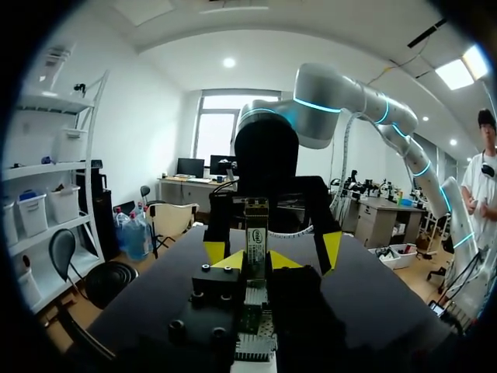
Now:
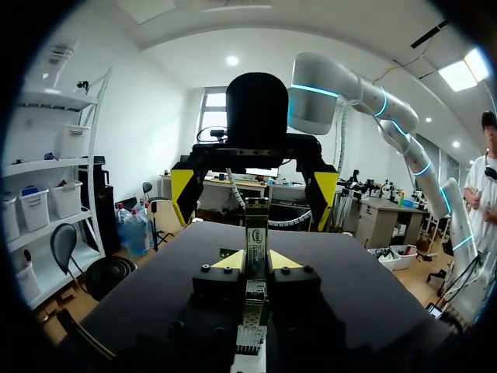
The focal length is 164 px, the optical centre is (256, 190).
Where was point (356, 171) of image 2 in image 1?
[354, 171]
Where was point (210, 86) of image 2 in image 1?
[207, 88]
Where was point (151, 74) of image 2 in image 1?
[148, 77]
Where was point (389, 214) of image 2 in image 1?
[388, 213]
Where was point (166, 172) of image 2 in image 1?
[164, 175]
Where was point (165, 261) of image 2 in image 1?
[166, 265]
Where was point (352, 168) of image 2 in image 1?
[350, 168]
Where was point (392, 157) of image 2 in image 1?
[389, 156]
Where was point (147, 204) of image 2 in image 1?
[145, 208]
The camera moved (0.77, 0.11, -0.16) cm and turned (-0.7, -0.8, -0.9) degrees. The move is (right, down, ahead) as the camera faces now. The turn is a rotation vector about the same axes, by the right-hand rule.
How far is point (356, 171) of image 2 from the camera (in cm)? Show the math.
In image 1: (354, 171)
Lens distortion: too large to triangulate
Estimated depth ≈ 195.1 cm
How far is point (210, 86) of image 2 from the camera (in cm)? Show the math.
In image 1: (207, 88)
Lens distortion: too large to triangulate
Estimated depth ≈ 278.3 cm
